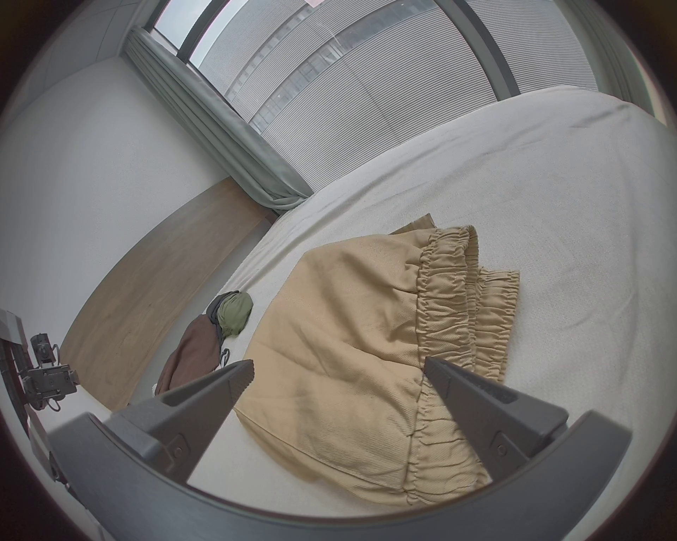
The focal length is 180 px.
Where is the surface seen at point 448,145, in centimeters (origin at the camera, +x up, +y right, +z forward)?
(31.8, 28.0, 36.3)

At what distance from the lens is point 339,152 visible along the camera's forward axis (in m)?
0.977

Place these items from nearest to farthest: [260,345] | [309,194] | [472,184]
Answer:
[260,345] < [472,184] < [309,194]

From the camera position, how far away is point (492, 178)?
18.6cm

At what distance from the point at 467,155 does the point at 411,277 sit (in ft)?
1.137

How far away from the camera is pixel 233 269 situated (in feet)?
3.152

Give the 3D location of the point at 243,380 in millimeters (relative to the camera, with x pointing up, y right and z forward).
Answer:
(-54, -47, 77)

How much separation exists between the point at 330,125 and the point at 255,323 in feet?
3.558

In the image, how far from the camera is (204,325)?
1.296 feet

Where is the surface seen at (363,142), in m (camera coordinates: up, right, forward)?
(0.729, 0.143, 0.902)

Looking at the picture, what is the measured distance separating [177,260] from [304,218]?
0.687 metres

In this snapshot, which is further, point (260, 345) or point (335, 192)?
point (335, 192)

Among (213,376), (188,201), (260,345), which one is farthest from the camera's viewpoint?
(188,201)

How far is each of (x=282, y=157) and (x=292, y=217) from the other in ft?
1.572

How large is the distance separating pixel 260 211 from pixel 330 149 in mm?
621

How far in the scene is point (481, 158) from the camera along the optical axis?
234 millimetres

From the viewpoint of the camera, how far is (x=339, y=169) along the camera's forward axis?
1.052m

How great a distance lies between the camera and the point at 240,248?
1030mm

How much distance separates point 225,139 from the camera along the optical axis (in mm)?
875

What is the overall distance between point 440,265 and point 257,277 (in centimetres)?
51.6

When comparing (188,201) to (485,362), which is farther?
(188,201)

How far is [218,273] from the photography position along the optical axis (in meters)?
0.886

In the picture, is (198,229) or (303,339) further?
(198,229)
